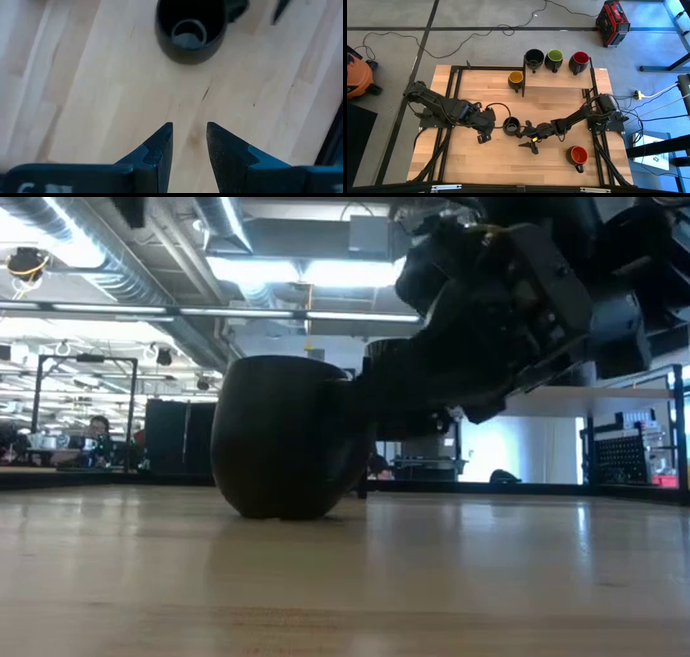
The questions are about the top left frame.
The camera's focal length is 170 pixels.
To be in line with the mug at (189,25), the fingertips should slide 1.9 centimeters right.
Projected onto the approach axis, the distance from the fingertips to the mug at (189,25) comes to 23.3 centimeters.
